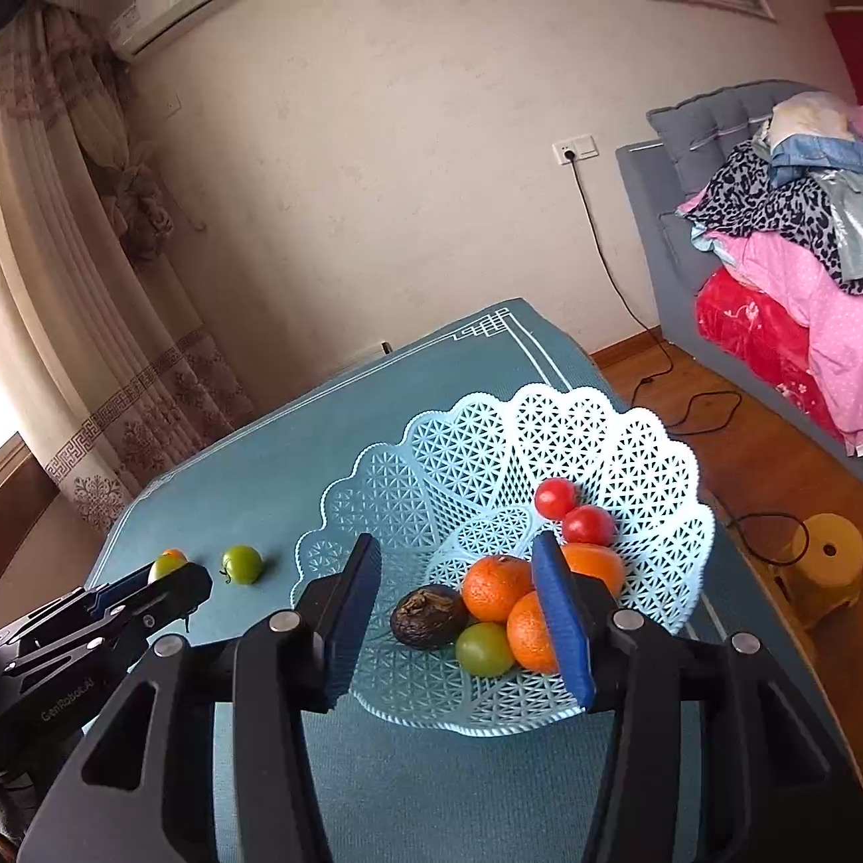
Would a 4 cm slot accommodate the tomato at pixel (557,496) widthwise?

Yes.

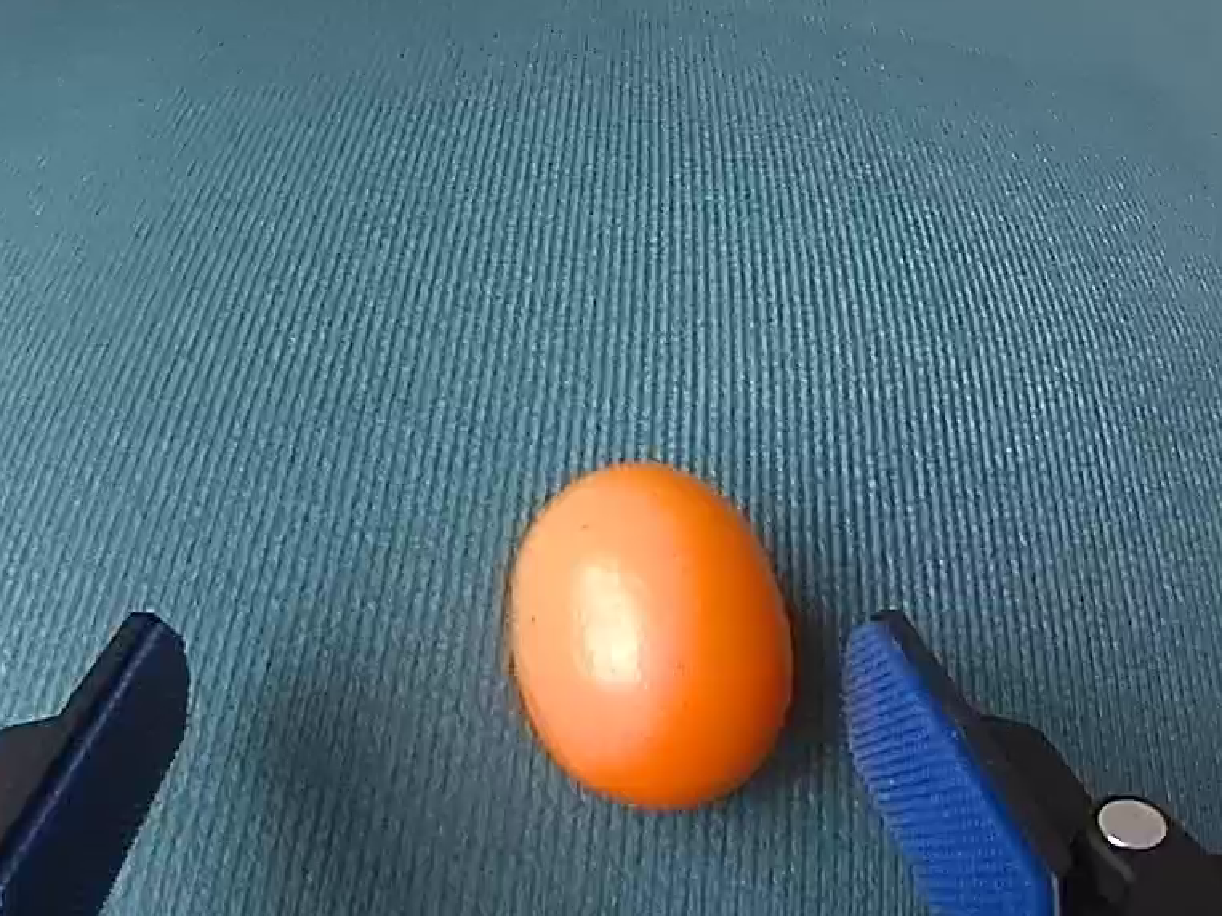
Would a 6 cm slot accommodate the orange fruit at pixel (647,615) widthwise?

Yes.

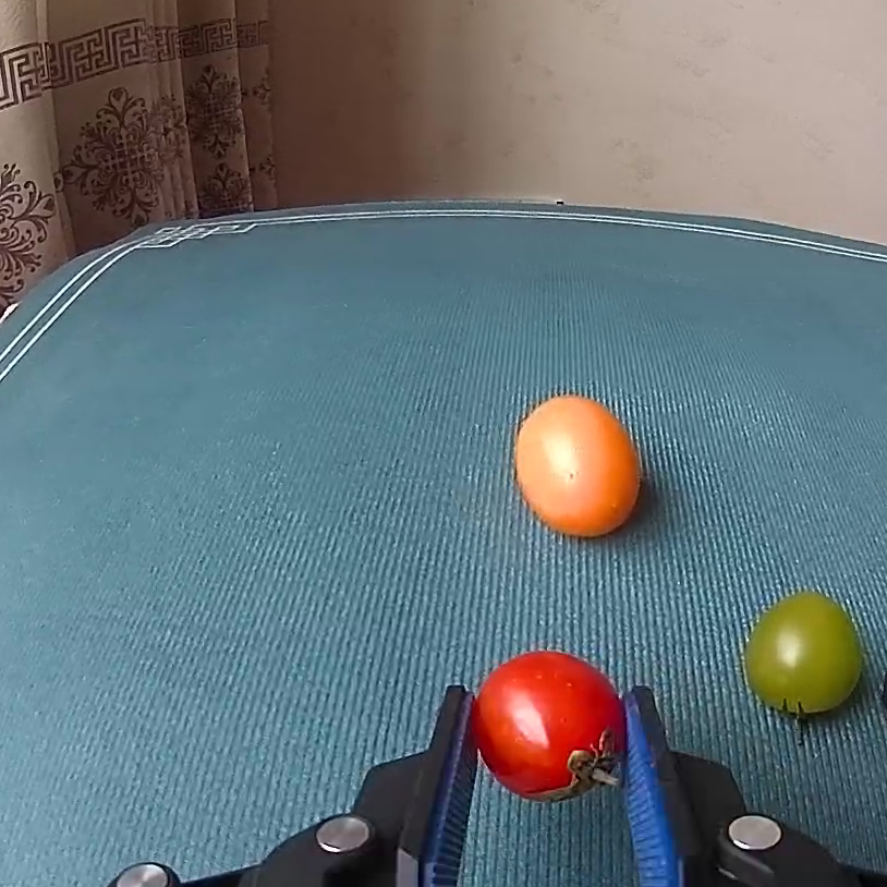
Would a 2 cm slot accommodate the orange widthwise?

No.

